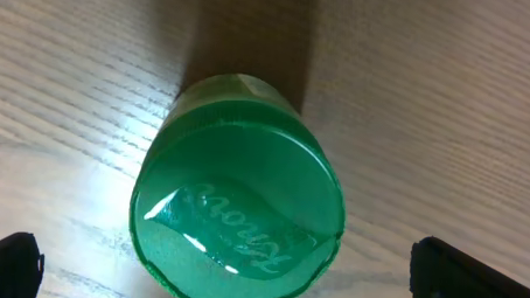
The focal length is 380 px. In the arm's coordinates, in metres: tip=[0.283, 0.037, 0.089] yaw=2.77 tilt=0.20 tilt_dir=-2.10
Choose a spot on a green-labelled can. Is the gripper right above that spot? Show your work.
Green-labelled can: pixel (238, 213)
Going straight down, the gripper lands at: (221, 222)
Error right in the picture ≈ 0.006 m
Error up in the picture ≈ 0.002 m
Picture right, in the arm's axes = (cos(yaw), sin(yaw)) = (cos(2.77), sin(2.77)) = (-0.932, 0.363)
Picture up, in the arm's axes = (-sin(yaw), cos(yaw)) = (-0.363, -0.932)
Move = error right × picture right + error up × picture up = 0.006 × (-0.932, 0.363) + 0.002 × (-0.363, -0.932) = (-0.006, 0.000) m
Target = tip + move = (0.283, 0.037) + (-0.006, 0.000) = (0.277, 0.037) m
Distance to move = √((-0.006)² + 0.000²) = 0.006 m
Lined up (within 0.02 m)? 0.006 < 0.02, so yes
